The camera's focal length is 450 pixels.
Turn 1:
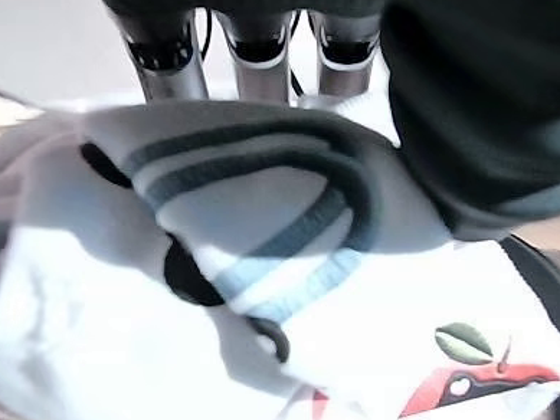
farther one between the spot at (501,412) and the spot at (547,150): the spot at (501,412)
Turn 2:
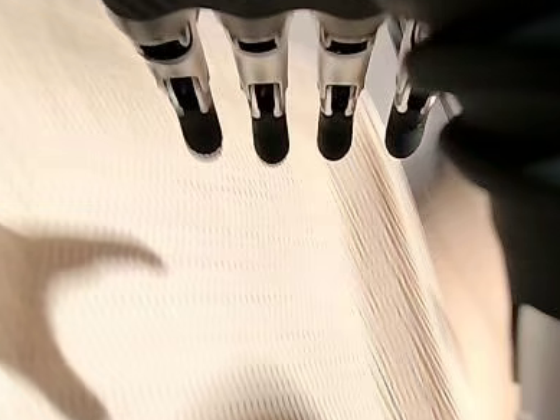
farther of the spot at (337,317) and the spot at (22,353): the spot at (337,317)
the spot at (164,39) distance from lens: 0.115 m
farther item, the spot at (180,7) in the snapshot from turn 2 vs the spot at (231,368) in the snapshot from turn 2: the spot at (231,368) in the snapshot from turn 2
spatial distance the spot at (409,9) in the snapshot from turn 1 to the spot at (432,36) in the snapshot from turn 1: 0.006 m
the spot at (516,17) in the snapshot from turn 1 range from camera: 0.067 m
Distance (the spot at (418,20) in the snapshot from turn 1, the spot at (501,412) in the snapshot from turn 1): 0.099 m
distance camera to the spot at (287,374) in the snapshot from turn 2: 0.307 m
